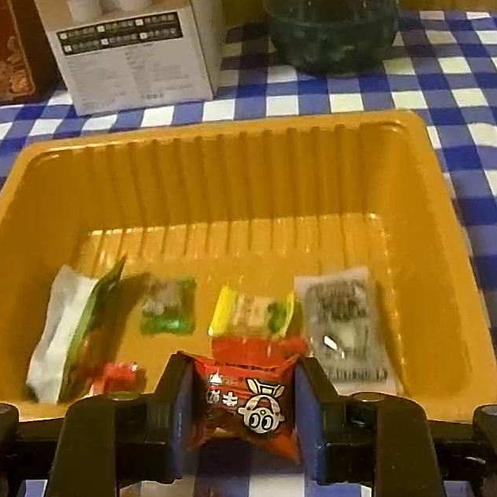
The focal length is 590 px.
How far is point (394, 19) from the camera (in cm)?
49.0
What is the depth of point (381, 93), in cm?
49.5
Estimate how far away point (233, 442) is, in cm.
28.9
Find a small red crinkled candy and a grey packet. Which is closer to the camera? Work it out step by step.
Small red crinkled candy: pixel (246, 395), depth ~ 13.0 cm
Grey packet: pixel (344, 324), depth ~ 30.7 cm
Depths: 13.0 < 30.7
Answer: small red crinkled candy
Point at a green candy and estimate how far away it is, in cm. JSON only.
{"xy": [168, 306], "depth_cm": 34.0}
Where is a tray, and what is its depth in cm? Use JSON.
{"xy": [412, 166], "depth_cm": 33.6}
